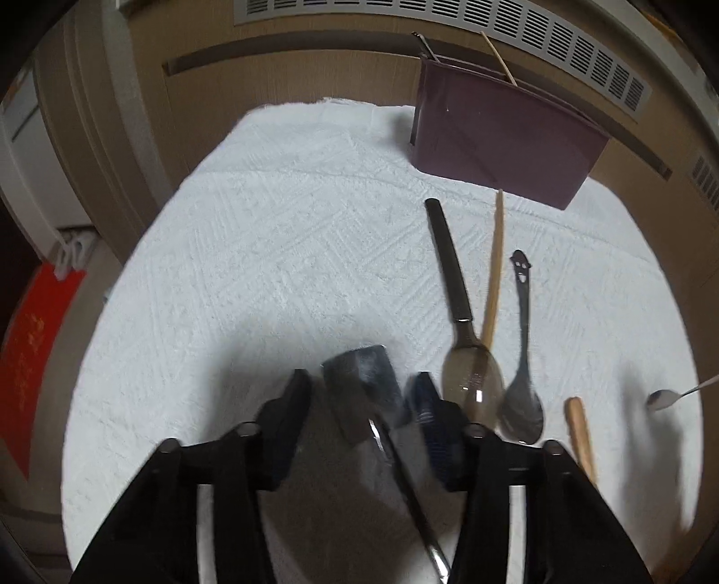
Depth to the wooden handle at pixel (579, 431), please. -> Approx. 0.11 m.
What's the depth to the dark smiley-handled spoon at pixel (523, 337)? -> Approx. 0.14 m.
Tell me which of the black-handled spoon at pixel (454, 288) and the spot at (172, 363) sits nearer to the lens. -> The spot at (172, 363).
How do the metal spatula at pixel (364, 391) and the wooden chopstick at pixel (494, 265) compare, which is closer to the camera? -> The metal spatula.
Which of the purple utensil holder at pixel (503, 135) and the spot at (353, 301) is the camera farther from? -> The purple utensil holder at pixel (503, 135).
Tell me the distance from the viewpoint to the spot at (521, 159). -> Approx. 0.19 m.
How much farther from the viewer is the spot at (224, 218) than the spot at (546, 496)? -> Approx. 0.13 m.
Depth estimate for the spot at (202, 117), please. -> Approx. 0.31 m.
